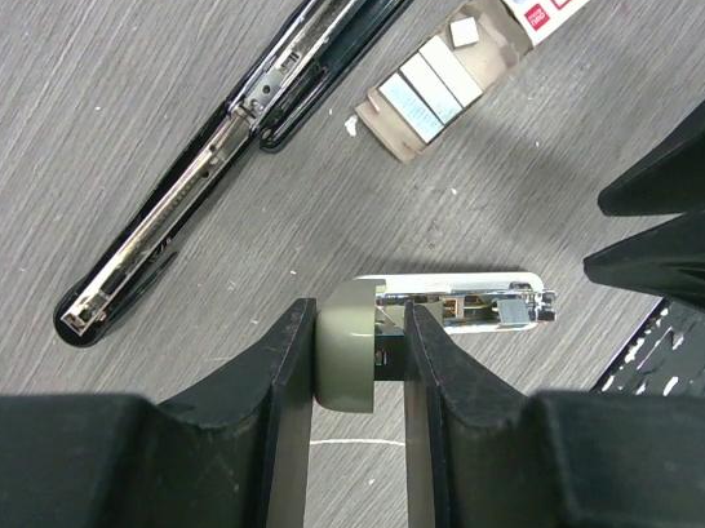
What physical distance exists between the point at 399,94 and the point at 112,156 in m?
0.15

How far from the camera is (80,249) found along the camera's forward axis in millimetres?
272

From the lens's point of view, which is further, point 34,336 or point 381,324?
point 34,336

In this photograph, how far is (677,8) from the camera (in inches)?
9.75

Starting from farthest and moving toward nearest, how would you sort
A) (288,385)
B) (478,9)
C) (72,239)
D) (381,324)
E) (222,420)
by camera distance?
(72,239)
(478,9)
(381,324)
(288,385)
(222,420)

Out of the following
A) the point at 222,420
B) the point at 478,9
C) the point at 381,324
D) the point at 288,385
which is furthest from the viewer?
the point at 478,9

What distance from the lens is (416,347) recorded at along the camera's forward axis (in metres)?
0.10

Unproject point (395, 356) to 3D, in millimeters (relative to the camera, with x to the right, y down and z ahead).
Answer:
(11, 24, 130)

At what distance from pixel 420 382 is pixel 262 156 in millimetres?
198

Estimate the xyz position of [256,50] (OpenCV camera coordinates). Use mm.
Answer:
(-49, -108, 255)

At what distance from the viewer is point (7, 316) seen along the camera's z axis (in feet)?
0.91

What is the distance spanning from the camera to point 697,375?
276mm

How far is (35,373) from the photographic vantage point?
283 millimetres

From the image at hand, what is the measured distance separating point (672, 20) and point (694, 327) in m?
0.16

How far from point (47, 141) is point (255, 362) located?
0.766 feet

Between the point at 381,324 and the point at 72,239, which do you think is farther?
the point at 72,239

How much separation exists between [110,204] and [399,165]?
0.504 feet

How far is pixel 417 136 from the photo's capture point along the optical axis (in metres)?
0.26

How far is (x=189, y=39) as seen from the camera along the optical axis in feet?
0.83

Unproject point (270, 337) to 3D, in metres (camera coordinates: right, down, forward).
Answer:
(-0.018, 0.016, 0.111)

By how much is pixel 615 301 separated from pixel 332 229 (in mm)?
158

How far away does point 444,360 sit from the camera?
0.10m

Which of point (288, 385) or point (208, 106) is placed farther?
point (208, 106)
